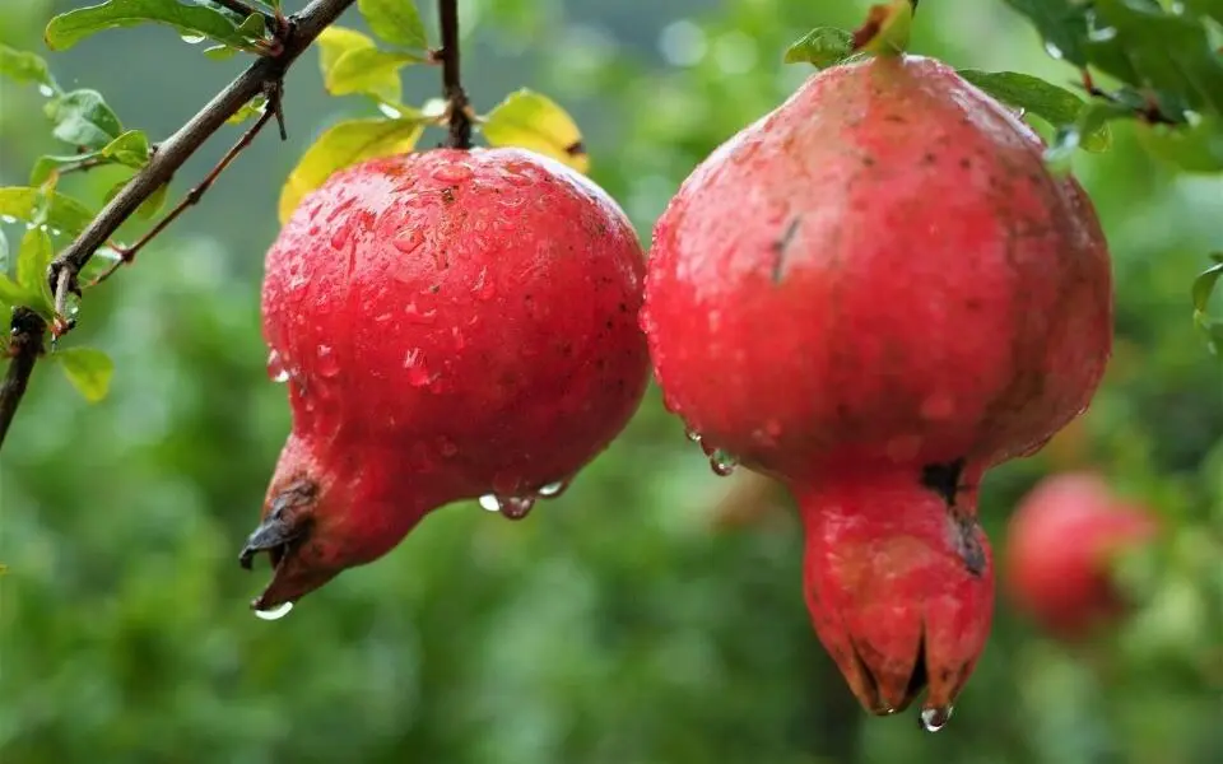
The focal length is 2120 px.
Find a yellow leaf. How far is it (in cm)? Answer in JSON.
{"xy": [347, 153], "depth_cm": 40.6}
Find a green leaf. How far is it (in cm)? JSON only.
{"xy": [1038, 101], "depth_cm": 34.6}
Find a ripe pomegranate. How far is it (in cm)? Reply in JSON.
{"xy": [882, 345], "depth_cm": 31.1}
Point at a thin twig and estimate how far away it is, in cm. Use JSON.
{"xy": [199, 190], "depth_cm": 38.4}
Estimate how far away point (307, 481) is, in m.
0.370
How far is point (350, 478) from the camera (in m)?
0.367
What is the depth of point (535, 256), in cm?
35.7
